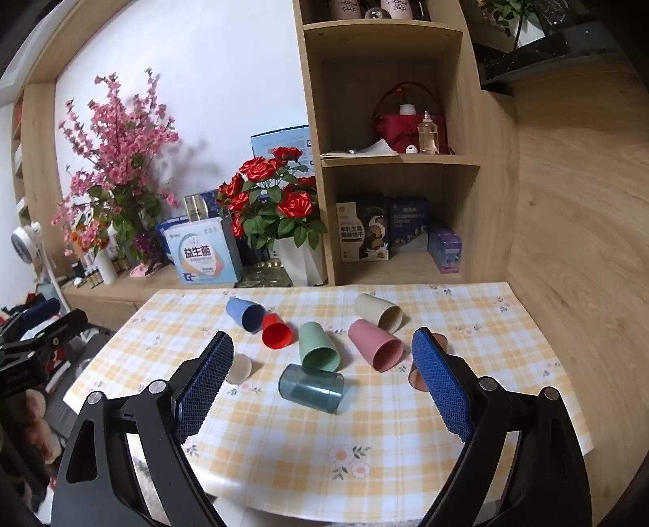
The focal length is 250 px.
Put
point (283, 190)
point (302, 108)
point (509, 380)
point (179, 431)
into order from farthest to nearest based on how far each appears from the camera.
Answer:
point (302, 108) > point (283, 190) > point (509, 380) > point (179, 431)

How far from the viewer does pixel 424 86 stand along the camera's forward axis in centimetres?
63.7

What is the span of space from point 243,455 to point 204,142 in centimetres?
113.7

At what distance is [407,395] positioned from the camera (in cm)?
37.9

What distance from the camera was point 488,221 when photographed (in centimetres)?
55.9

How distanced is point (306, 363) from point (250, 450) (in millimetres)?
191

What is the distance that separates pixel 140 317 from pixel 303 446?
0.694 metres

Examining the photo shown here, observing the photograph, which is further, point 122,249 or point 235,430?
point 122,249

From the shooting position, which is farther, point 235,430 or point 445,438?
point 235,430

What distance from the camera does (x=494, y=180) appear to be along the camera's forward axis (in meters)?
0.505

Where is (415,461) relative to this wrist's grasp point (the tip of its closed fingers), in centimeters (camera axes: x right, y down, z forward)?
(13.7, 24.2, 13.5)

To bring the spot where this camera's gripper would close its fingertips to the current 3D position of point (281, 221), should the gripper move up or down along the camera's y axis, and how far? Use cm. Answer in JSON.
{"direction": "up", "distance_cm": 15.5}

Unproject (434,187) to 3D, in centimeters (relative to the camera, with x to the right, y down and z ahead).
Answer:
(44.2, -31.8, 86.8)

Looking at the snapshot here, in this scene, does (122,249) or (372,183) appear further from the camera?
(122,249)

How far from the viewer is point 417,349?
0.105 meters

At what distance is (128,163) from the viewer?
779 mm

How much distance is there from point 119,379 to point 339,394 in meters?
0.543

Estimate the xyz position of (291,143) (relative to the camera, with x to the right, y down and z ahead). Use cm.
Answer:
(-10.2, -45.3, 81.8)

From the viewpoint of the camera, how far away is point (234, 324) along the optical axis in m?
0.619

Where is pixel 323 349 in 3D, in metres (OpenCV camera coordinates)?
(0.006, 0.157, 0.477)

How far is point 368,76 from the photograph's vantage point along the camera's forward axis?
2.255ft

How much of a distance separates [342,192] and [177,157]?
80.5 centimetres

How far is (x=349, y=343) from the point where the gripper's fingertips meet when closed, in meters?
0.413

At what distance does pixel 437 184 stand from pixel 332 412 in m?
0.869

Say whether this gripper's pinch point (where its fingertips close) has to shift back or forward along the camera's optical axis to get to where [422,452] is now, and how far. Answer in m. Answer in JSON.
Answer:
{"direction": "forward", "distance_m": 0.146}

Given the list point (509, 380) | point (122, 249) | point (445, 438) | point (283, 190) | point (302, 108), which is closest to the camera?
point (445, 438)

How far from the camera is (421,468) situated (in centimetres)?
25.1
